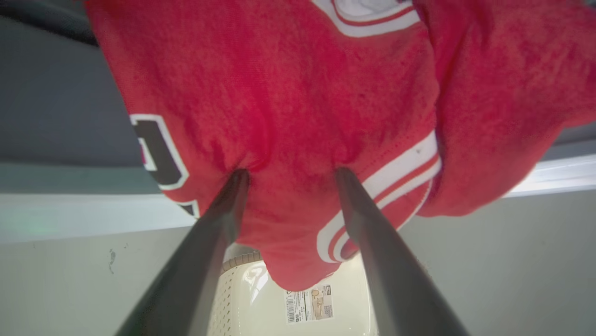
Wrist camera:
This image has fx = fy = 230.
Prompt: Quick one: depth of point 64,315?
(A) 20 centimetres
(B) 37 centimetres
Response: (B) 37 centimetres

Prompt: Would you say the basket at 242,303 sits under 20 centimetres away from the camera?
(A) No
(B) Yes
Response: (A) No

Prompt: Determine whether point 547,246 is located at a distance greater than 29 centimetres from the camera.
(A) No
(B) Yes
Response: (B) Yes

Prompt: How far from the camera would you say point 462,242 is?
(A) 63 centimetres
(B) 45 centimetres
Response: (B) 45 centimetres

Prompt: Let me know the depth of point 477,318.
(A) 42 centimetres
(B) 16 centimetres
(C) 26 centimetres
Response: (A) 42 centimetres

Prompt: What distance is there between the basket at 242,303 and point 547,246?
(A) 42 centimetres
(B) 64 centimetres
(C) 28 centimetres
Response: (B) 64 centimetres

